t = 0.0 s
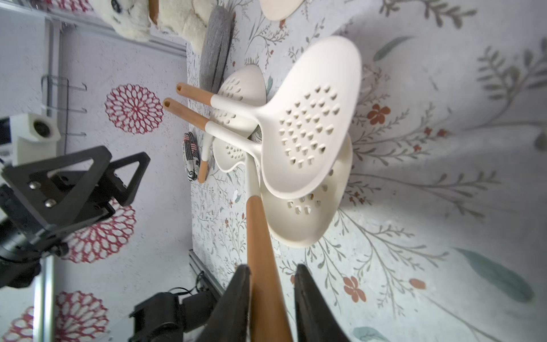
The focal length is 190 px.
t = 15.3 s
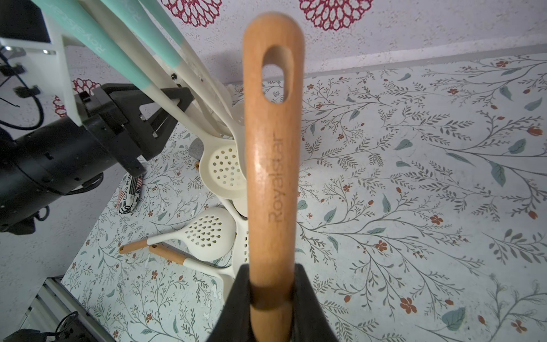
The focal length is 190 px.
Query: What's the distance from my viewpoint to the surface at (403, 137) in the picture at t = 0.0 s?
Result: About 11.9 cm
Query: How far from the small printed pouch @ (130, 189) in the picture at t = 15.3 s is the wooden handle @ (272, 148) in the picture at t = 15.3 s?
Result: About 67.0 cm
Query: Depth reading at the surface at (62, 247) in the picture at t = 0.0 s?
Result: About 24.2 cm
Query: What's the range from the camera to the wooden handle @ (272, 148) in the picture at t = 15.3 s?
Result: About 6.3 cm
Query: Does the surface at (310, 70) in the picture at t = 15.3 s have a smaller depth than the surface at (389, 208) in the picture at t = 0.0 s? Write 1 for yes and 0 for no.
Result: 0
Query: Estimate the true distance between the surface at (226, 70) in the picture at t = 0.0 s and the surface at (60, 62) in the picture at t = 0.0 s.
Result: About 60.3 cm
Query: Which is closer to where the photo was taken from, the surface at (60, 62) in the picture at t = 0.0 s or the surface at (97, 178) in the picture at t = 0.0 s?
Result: The surface at (97, 178) in the picture at t = 0.0 s
